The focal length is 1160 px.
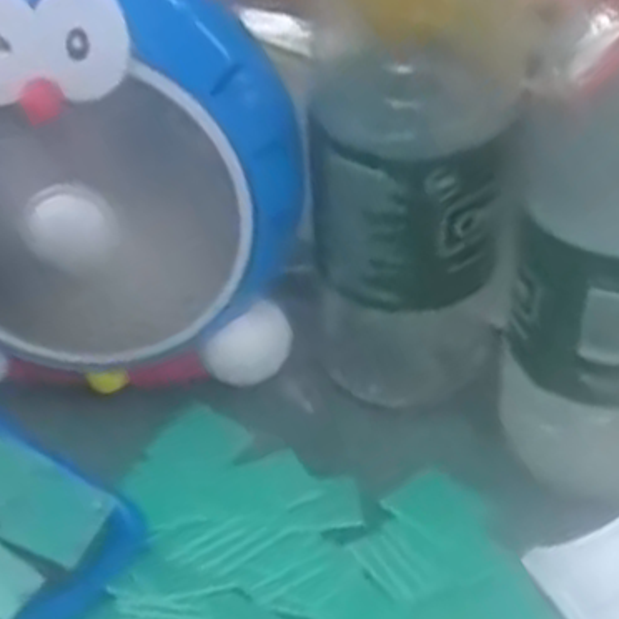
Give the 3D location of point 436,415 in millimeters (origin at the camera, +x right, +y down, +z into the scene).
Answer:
(76, 63, 693)

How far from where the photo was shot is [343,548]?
0.602m

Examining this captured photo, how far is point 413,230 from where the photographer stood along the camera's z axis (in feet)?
1.987

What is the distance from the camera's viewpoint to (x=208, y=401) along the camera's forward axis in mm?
682

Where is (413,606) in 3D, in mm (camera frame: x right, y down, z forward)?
(53, 151, 580)

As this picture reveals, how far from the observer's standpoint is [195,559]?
23.19 inches

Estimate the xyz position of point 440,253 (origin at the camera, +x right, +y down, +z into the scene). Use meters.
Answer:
(0.067, -0.027, 0.617)

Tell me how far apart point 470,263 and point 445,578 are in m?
0.165

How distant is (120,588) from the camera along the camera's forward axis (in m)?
0.564

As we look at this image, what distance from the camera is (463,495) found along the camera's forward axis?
2.118 feet

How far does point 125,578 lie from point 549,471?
0.239m

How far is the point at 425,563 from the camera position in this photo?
60.0cm

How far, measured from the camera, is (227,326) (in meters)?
0.679

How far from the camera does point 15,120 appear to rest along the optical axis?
1.957 ft
